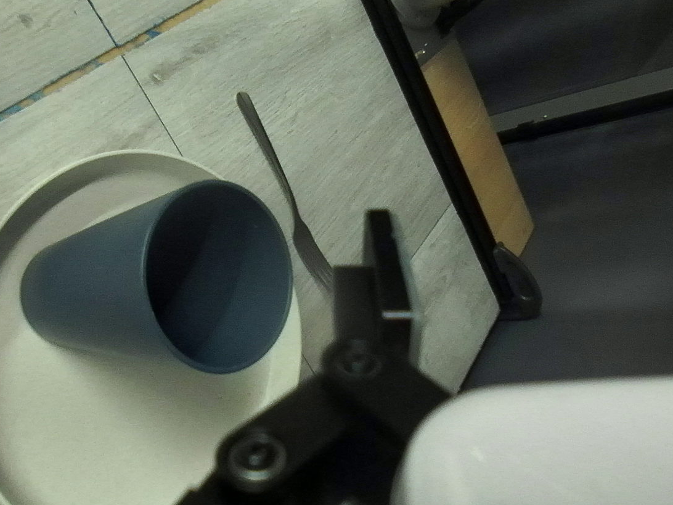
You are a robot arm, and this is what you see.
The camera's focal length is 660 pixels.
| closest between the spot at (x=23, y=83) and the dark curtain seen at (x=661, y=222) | The spot at (x=23, y=83) |
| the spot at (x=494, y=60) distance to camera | 103.1 centimetres |
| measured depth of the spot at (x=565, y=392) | 8.5 centimetres |
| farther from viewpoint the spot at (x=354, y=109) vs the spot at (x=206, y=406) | The spot at (x=354, y=109) |
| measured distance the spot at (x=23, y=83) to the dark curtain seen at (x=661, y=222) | 69.2 centimetres |
